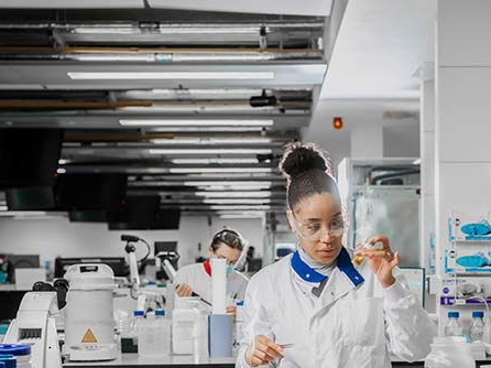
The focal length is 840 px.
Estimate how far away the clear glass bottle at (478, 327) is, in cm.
513.7
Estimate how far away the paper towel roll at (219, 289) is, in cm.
458.2
